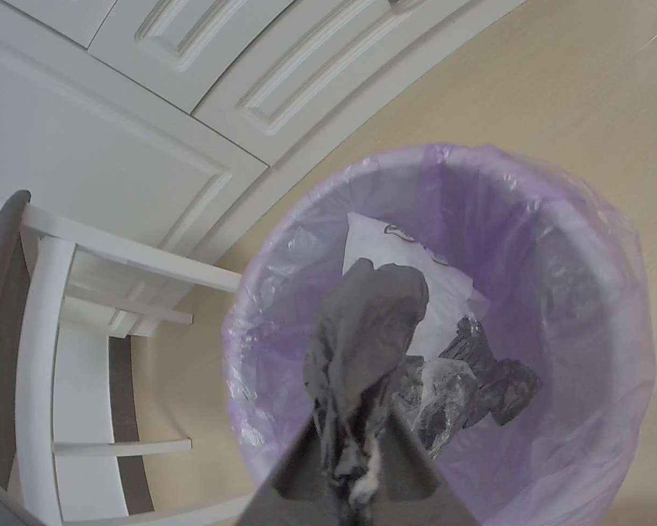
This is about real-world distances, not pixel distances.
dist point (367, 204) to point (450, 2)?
The distance separating point (367, 204) and point (450, 2) is roughly 46.1 centimetres.
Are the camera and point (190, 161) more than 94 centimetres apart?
no
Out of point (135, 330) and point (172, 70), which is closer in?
Of point (135, 330) and point (172, 70), the lower depth value goes to point (172, 70).
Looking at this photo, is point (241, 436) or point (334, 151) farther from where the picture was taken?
Depth comparison of point (241, 436) and point (334, 151): the farther is point (334, 151).
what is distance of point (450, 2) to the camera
The camera is separated from point (450, 2) by 33.0 centimetres.
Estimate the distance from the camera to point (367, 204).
From where the picture was taken, point (367, 204) is about 18.1 centimetres away.
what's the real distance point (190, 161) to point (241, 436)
Going straight from point (190, 161) to point (241, 436) covers 44.8 centimetres.
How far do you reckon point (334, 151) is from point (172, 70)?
The 3D distance between point (334, 151) and point (172, 70) comes to 33.3 centimetres.
